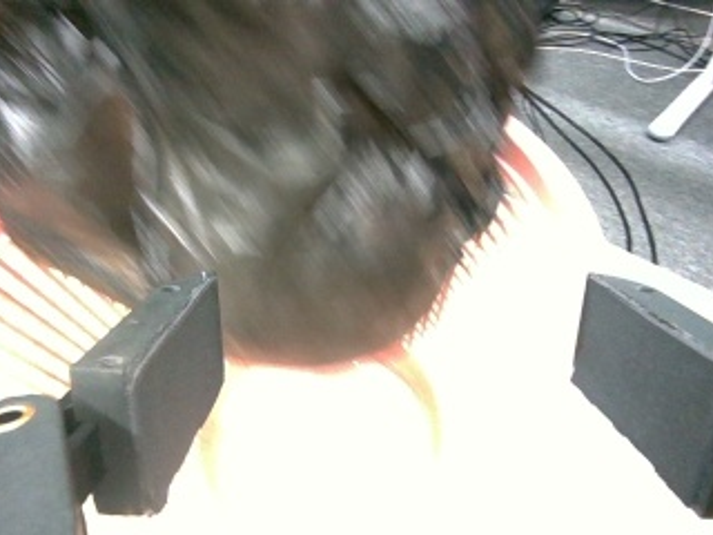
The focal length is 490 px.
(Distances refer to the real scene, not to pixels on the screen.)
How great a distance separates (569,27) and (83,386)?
237.0 centimetres

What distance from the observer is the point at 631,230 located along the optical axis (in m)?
1.337

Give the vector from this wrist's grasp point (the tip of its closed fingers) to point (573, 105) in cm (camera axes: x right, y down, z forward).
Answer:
(74.9, -57.0, 157.0)

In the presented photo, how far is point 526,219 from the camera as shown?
0.686 feet

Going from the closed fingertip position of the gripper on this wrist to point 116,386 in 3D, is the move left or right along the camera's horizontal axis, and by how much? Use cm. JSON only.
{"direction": "left", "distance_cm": 4.0}

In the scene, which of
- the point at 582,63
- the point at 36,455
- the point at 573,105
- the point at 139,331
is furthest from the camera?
the point at 582,63

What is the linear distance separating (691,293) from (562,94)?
1.474 meters

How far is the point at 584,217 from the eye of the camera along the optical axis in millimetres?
188

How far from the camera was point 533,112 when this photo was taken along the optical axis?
1.671 meters

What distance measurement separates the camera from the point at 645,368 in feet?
0.260

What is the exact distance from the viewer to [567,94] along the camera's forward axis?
5.660 ft

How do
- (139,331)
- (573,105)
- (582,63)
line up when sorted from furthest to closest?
(582,63), (573,105), (139,331)

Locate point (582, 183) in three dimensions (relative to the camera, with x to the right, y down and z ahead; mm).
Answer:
(681, -252, 1455)

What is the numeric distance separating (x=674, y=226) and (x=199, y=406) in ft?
5.100

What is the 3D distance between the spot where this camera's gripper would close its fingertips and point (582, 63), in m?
2.074

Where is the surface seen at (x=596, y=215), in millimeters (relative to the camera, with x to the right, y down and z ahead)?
(682, -149, 1375)

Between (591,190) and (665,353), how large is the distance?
60.17 inches

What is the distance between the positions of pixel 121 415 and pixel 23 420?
1.1 cm

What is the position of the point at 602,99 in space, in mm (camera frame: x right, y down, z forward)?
(867, -592, 1696)

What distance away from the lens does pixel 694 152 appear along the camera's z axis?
1508 millimetres

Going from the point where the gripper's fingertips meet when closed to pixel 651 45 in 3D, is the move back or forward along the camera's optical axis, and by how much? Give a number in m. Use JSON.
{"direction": "forward", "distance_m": 1.767}

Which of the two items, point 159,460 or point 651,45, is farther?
point 651,45

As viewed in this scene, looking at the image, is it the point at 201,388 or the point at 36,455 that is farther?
the point at 201,388

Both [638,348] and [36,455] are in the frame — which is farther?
[638,348]

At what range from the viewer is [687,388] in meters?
0.070

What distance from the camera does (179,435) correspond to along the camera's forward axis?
3.12 inches
